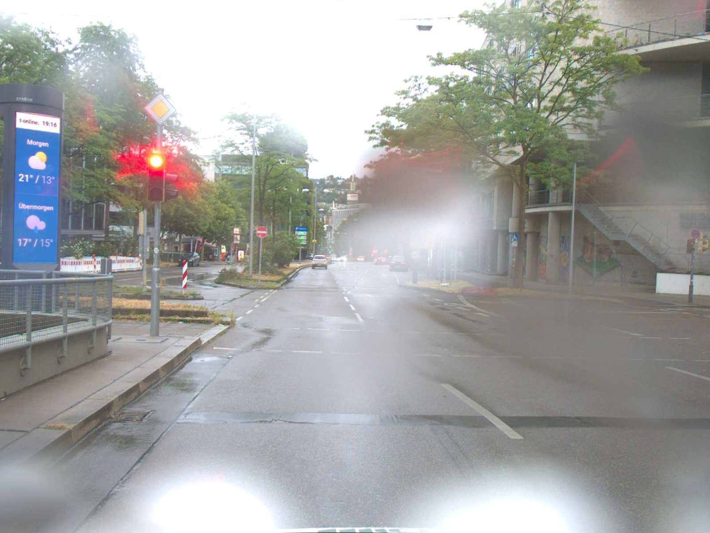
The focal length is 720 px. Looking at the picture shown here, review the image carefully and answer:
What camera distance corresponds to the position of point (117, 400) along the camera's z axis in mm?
7299

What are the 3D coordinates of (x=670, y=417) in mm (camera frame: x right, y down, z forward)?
(3307, 1508, 7605)

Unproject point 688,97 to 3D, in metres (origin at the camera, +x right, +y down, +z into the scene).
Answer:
(19.40, -9.38, 42.24)

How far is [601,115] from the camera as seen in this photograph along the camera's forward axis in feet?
124

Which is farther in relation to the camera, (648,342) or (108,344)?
(648,342)

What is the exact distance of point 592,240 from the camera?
44.9m

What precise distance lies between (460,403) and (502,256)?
60502mm

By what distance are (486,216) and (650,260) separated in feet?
90.5

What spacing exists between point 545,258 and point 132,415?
4668 centimetres

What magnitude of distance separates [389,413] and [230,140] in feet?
140

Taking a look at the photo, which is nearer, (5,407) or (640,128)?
(5,407)

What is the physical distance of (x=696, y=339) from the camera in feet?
53.1

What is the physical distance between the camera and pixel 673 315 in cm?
2481

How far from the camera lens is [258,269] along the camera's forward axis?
48.3 meters

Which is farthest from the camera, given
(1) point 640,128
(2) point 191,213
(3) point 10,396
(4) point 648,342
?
(2) point 191,213

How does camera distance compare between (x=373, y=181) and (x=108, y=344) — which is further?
(x=373, y=181)

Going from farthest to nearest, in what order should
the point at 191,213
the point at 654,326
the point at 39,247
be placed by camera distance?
the point at 191,213 → the point at 654,326 → the point at 39,247

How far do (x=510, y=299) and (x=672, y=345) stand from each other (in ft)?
55.9

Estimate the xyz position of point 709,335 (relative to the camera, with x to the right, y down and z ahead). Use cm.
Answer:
(850, 157, 1743)

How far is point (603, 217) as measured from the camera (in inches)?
1700

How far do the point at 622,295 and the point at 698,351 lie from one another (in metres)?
22.1

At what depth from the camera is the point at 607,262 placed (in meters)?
43.8

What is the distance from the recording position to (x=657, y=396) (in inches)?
347
